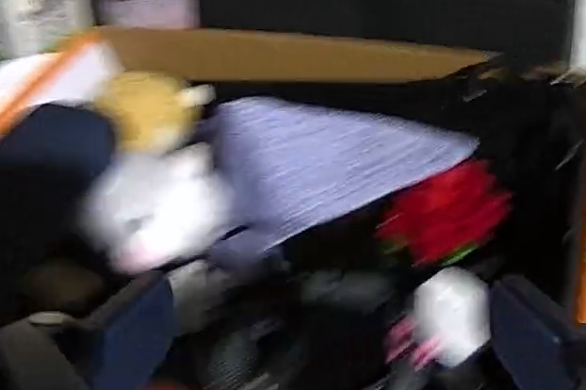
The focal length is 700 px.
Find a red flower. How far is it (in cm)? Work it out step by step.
Pixel: (450, 210)
Edges: (390, 242), (505, 189)
Size in pixels = √((505 − 390)² + (242 − 189)²) = 127 px
True size ≈ 6.1 cm
Distance from the camera = focal length × true size ÷ size in pixels = 700 × 6.1 ÷ 127 = 33.6 cm
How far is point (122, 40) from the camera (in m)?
0.438
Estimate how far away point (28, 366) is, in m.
0.078
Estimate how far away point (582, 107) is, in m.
0.315
